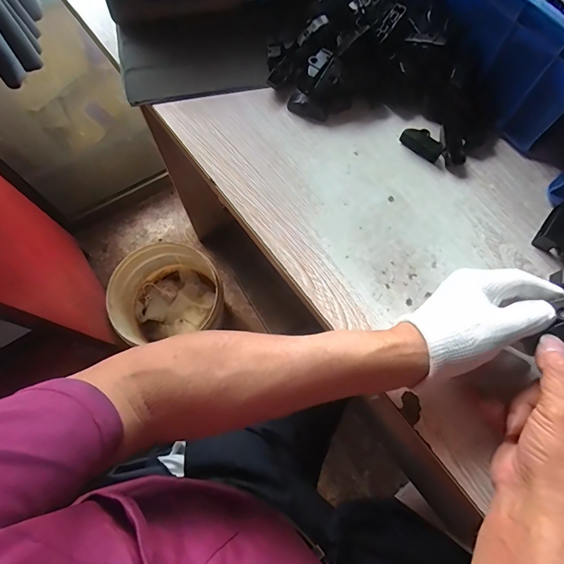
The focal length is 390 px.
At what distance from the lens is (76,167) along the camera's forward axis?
1.218 metres

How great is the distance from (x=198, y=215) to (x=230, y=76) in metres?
0.560

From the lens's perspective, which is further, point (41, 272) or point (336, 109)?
point (41, 272)

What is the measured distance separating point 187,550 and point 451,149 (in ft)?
1.469

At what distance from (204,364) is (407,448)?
0.884 meters

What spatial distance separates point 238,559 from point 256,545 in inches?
1.10

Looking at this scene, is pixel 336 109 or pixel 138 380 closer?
pixel 138 380

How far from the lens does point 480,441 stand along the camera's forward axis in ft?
1.128

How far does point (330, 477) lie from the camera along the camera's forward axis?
102.3 cm

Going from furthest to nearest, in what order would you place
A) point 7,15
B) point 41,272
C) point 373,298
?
point 41,272
point 7,15
point 373,298

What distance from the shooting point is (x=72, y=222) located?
1.139 m

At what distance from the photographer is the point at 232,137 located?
1.408 feet

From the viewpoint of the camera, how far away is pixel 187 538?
0.307 m

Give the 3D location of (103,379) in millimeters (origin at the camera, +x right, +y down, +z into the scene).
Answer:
(-139, 76, 301)

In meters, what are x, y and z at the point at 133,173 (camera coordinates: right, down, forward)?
(-0.515, -0.375, 1.341)

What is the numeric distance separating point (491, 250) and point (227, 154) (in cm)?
29.6

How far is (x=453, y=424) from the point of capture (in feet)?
1.145

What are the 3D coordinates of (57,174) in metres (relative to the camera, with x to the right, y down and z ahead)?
(-0.690, -0.331, 1.190)

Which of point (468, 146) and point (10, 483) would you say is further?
point (468, 146)

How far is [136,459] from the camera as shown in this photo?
0.491 meters

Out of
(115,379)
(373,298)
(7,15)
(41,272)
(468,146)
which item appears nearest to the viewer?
(115,379)

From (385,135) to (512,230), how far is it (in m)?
0.171

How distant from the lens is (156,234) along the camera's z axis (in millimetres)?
1213
